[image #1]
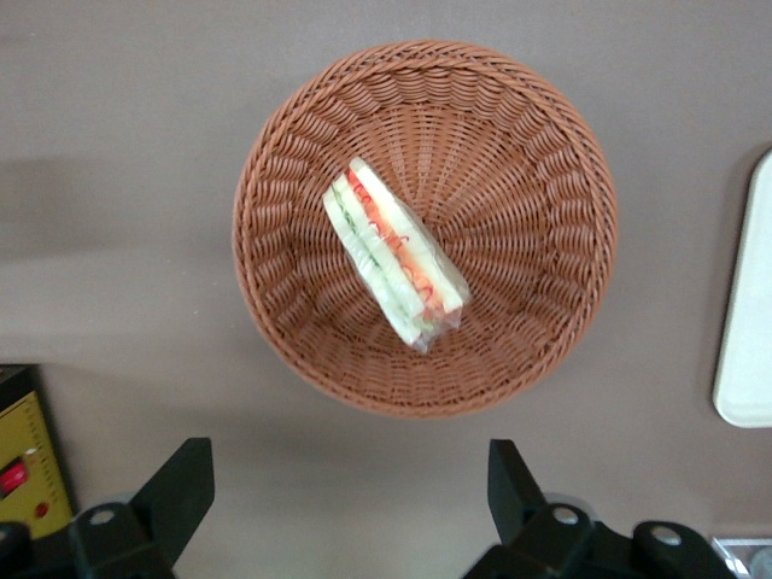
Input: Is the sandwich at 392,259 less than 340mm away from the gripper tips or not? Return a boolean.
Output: True
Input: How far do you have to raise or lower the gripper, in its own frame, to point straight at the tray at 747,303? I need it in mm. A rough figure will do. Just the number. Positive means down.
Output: -3
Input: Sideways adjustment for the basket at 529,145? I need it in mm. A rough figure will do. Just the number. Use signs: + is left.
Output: -122
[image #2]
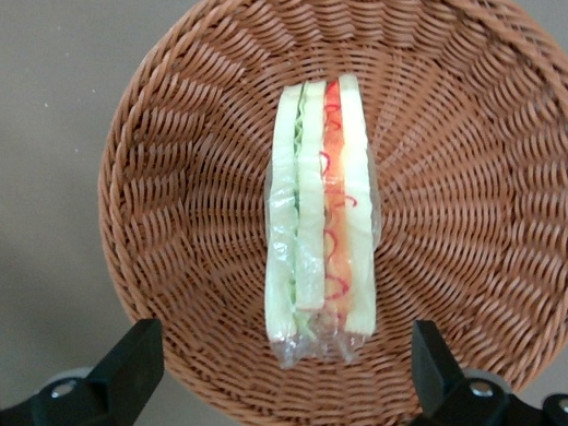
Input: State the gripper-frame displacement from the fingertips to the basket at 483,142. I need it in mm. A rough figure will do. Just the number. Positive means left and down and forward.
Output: [-116, -65, 119]
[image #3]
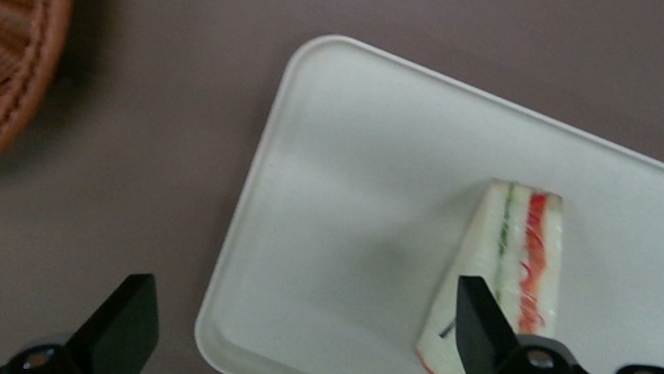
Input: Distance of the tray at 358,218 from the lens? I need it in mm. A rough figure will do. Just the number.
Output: 358
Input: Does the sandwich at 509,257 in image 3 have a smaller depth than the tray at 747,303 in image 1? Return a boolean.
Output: True
